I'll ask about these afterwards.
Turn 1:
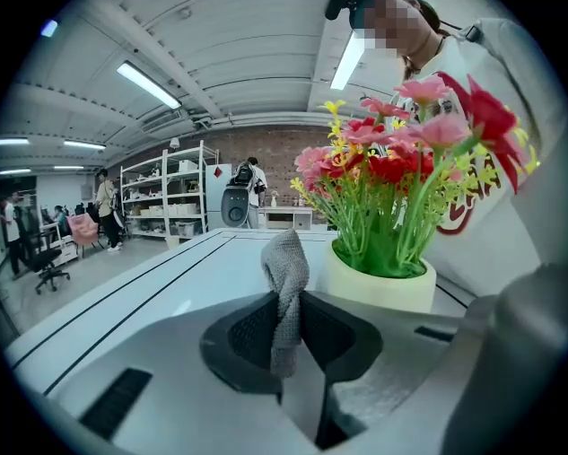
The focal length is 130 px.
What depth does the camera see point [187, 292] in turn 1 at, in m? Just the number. 0.16
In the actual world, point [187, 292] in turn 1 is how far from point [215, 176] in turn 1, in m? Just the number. 2.64
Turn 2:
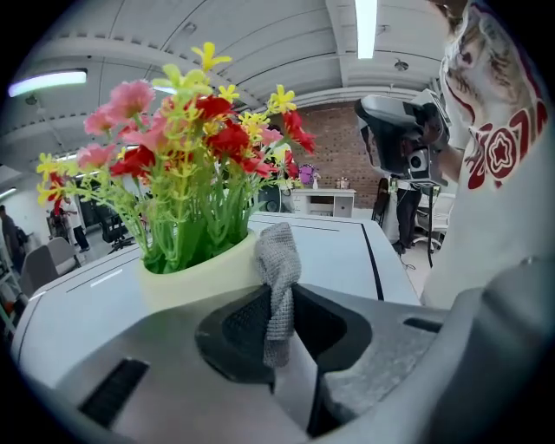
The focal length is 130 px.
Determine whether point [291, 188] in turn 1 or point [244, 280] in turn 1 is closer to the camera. point [244, 280] in turn 1
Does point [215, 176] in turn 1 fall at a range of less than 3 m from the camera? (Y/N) Y.
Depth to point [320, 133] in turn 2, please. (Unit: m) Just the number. 2.41
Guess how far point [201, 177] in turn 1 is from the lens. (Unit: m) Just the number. 2.30
